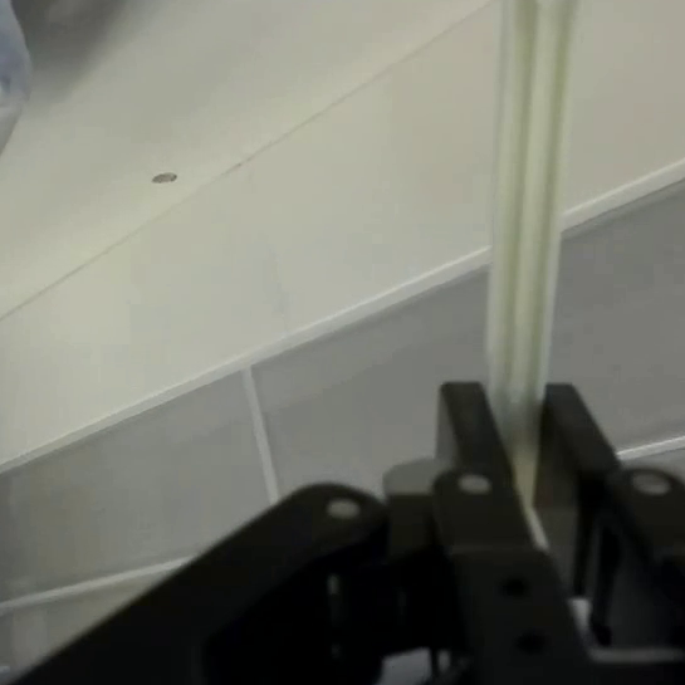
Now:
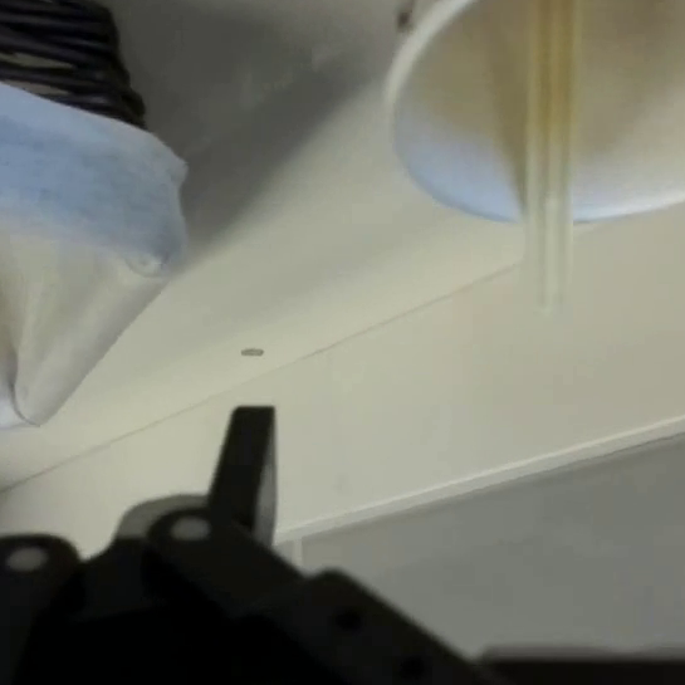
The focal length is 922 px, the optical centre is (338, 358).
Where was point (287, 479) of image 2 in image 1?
[227, 311]
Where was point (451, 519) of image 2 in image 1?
[404, 325]
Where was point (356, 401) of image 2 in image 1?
[286, 214]
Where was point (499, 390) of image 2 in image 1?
[437, 180]
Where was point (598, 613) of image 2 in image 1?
hidden
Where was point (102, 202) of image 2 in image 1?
out of view
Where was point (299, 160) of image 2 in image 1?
out of view
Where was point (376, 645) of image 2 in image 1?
on the gripper
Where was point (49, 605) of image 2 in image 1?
on the gripper
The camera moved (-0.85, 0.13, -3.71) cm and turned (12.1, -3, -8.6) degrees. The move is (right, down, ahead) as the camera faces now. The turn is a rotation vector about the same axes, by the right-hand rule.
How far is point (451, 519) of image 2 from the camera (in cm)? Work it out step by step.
Match in image 1: (404, 325)
Lens distortion: small
Without the rotation = (404, 325) rotated by (-12.1, 3, 8.6) degrees = (444, 535)
Parallax in y = 535 - 519 = 16 px
Pixels from centre = 535 - 358 = 177 px
Depth = (focal length * move down - pixels from centre * move ahead) / parallax = (922 * 0.13 - 177 * (-3.71)) / 16 = (119.86 - (-656.67)) / 16 = 776.53 / 16 = 48.5 cm
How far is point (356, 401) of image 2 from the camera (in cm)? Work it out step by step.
Match in image 1: (286, 214)
Lens distortion: small
Without the rotation = (286, 214) rotated by (-12.1, 3, 8.6) degrees = (342, 407)
Parallax in x = 342 - 356 = -14 px
Pixels from centre = 342 - 338 = 4 px
Depth = (focal length * move right - pixels from centre * move ahead) / parallax = (922 * (-0.85) - 4 * (-3.71)) / (-14) = (-783.7 - (-14.84)) / (-14) = -768.86 / (-14) = 54.9 cm
